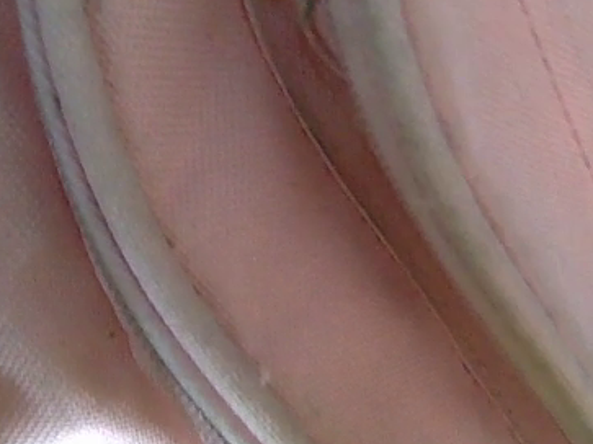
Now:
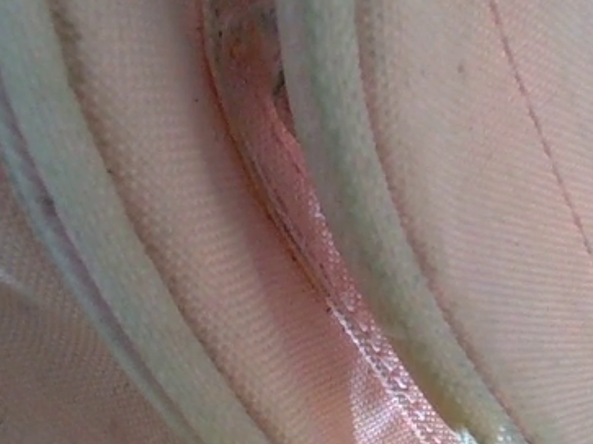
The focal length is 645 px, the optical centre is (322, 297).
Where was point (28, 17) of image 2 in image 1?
moved
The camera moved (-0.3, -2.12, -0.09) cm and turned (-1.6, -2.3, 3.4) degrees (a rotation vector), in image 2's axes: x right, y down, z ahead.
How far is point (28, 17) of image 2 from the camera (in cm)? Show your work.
In image 1: it moved, so can't triangulate
Estimated depth ≈ 5.7 cm
